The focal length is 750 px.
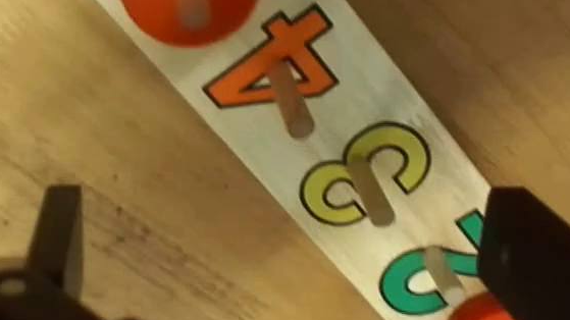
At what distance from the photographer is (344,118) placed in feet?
0.789

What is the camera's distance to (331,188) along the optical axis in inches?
9.91

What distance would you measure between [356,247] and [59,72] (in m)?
0.115

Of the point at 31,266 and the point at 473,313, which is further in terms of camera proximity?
the point at 473,313

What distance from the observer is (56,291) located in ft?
0.362

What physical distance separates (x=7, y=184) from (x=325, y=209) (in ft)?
0.348

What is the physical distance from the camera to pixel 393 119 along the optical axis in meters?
0.243

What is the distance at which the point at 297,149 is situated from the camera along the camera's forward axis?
0.244 metres

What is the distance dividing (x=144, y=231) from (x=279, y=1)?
9.1cm

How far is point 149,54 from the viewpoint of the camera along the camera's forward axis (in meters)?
0.224

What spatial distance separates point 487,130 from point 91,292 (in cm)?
14.3

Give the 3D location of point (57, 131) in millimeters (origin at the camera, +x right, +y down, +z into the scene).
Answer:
(-73, -9, 232)

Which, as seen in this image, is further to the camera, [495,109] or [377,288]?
[377,288]

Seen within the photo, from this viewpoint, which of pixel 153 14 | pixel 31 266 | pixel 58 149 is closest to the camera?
pixel 31 266

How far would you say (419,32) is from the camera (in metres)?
0.232

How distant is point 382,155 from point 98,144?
9.1 centimetres

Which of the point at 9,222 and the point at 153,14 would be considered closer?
the point at 153,14

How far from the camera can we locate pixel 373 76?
23.5 cm

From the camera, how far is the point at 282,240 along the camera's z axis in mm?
260

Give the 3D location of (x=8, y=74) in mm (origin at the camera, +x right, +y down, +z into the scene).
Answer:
(-86, -26, 221)

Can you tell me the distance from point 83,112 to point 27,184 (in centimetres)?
3.3

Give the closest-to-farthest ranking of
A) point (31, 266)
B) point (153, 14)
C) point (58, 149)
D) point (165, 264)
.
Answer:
point (31, 266) < point (153, 14) < point (58, 149) < point (165, 264)

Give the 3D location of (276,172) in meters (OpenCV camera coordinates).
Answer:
(-0.003, 0.004, 0.248)
